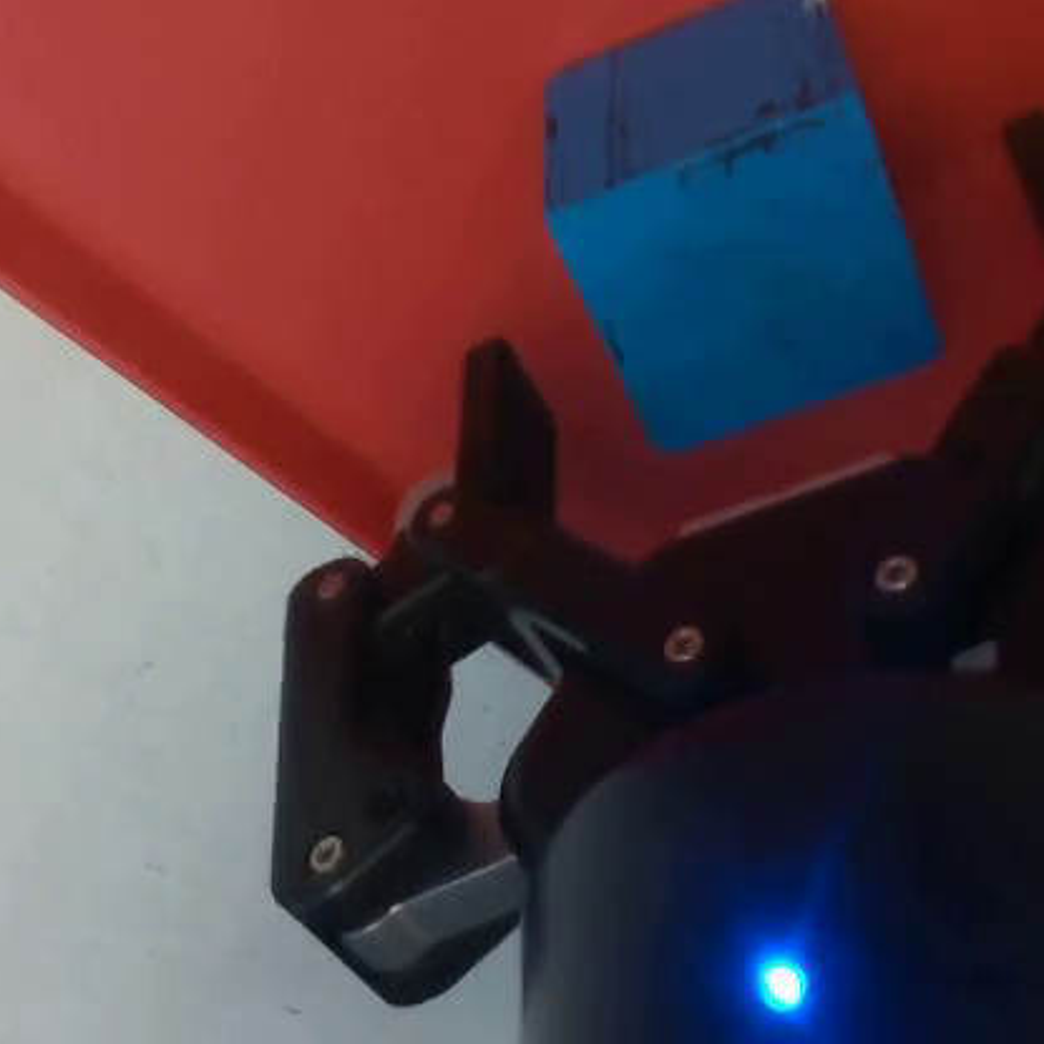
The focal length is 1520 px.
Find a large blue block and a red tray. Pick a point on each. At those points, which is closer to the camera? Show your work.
Large blue block: pixel (725, 220), depth ≈ 22.7 cm
Red tray: pixel (210, 89), depth ≈ 27.1 cm
Depths: 22.7 < 27.1
Closer: large blue block
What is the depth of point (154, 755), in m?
0.379
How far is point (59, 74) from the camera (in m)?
0.270
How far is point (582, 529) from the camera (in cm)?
33.1
